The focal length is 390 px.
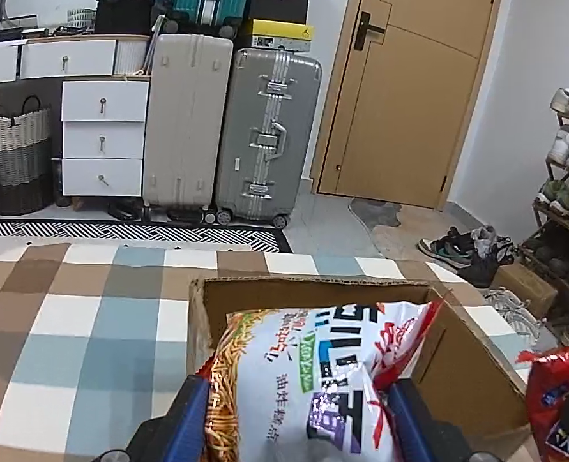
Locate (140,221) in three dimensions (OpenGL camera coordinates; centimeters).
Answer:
(-71.7, 6.4, -187.1)

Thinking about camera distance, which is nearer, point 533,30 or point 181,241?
point 181,241

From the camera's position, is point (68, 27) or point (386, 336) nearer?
point (386, 336)

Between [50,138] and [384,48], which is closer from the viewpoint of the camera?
[50,138]

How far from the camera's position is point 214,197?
1.909 m

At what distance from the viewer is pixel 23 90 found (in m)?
1.623

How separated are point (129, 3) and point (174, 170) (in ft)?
2.671

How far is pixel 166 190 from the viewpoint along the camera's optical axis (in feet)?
5.942

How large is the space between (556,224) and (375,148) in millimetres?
1475

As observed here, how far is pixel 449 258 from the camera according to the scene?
2.299m

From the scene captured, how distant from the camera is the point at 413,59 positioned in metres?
2.674

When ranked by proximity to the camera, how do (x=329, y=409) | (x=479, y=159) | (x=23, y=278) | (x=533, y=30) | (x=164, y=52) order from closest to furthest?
(x=329, y=409)
(x=23, y=278)
(x=164, y=52)
(x=533, y=30)
(x=479, y=159)

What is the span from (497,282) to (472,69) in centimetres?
189.7

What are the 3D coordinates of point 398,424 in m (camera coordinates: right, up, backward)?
(0.031, -0.051, -0.093)

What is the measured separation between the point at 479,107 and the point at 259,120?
2193 mm

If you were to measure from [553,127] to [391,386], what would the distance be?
2.814 m

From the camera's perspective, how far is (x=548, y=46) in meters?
2.150

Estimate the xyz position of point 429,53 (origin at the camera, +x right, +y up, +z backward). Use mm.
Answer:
(1083, 1400, -2671)

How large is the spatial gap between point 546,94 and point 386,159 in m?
1.365

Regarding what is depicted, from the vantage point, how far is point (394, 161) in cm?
300.9

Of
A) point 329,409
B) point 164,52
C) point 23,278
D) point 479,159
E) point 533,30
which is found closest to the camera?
point 329,409

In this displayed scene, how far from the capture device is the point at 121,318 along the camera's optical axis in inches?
17.57

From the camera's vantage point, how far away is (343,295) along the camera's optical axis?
1.227 feet
